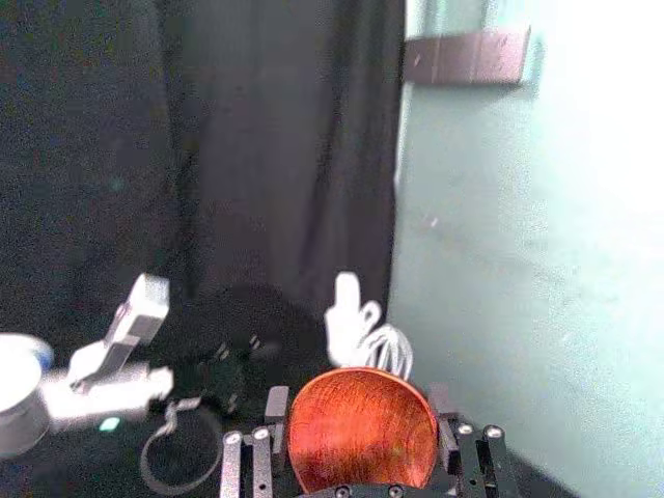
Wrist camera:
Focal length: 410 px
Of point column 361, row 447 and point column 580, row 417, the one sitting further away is point column 580, row 417.
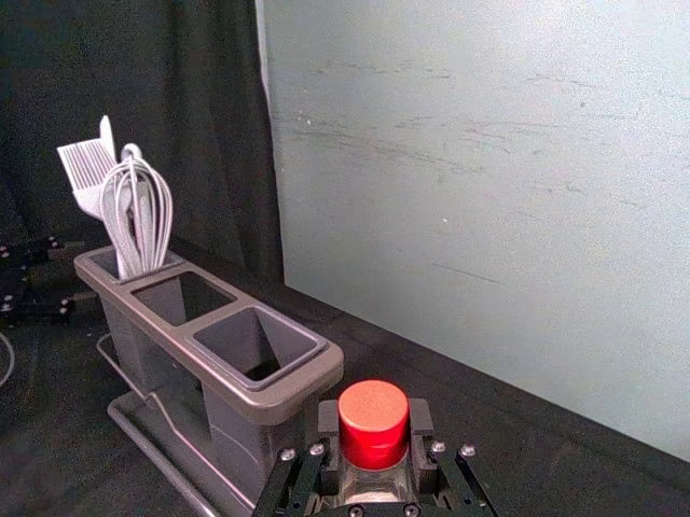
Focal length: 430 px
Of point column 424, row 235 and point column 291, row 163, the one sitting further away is point column 291, row 163.
